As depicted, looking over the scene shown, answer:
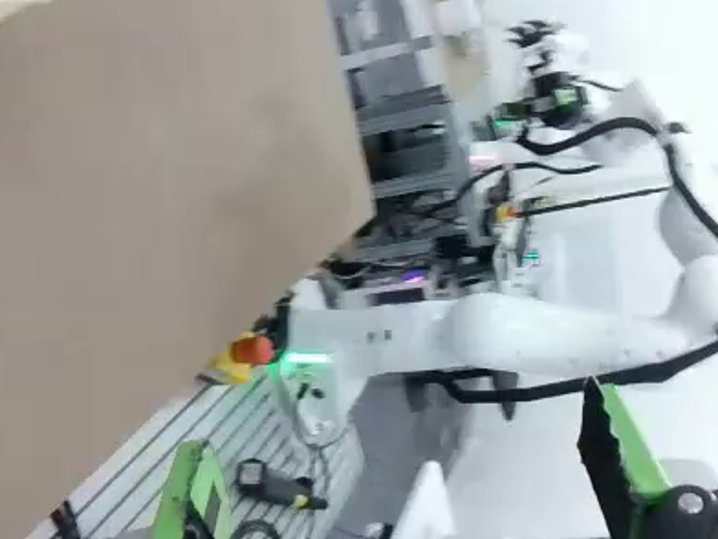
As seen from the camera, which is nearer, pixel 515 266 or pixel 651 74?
pixel 515 266

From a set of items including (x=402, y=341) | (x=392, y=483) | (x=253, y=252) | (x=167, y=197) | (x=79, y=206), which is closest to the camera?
(x=79, y=206)

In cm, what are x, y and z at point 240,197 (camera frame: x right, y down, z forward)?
(-14.1, -8.6, 78.1)

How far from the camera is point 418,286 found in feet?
10.452

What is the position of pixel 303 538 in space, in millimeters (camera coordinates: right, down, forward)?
(-95, 457, 1067)

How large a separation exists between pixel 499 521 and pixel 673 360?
9.484 feet

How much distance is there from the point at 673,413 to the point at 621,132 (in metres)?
3.344

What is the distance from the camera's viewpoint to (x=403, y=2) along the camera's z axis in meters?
4.091

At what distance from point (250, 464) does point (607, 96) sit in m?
0.838

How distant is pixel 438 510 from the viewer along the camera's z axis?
1372mm

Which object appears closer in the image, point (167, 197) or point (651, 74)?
point (167, 197)

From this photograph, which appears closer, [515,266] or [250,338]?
[250,338]

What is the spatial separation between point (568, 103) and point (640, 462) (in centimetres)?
97.7

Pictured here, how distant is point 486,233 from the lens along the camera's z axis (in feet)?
8.744

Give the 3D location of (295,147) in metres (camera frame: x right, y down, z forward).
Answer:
(-0.090, -0.172, 0.927)

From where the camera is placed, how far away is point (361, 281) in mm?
3257

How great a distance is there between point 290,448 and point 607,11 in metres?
3.576

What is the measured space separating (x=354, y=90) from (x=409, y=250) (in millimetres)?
1203

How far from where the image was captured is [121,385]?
561mm

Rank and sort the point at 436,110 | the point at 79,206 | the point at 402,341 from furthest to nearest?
the point at 436,110 > the point at 402,341 > the point at 79,206

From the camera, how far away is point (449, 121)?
2.442 metres

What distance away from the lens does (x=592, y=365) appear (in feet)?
2.926

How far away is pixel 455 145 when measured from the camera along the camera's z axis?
2.466 meters
